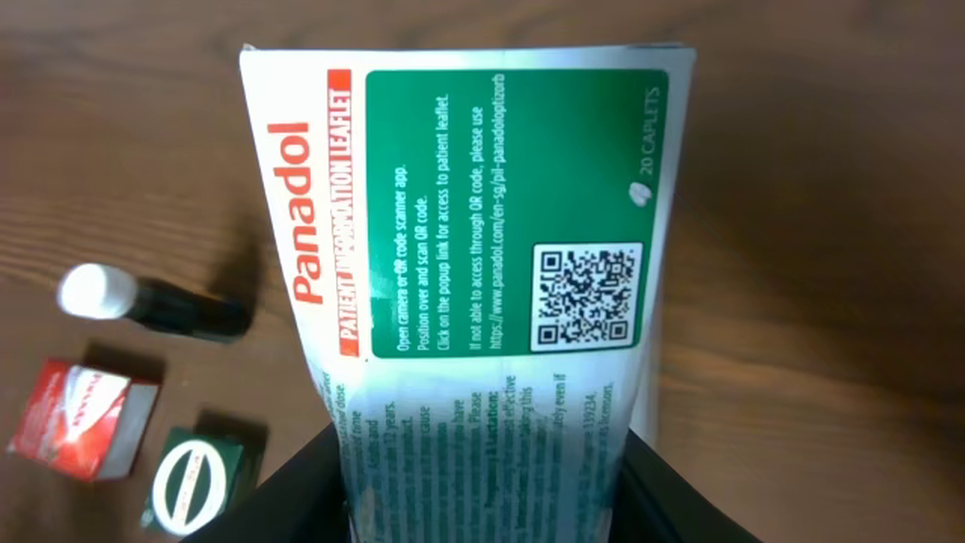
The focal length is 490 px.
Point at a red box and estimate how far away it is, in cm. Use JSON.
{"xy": [88, 409], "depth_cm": 34.2}
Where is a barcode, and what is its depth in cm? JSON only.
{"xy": [584, 272], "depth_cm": 6.4}
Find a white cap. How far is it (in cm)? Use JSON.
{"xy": [98, 287], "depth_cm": 26.7}
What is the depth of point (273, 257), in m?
0.38
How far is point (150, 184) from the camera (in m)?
0.43
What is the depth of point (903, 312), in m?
0.27
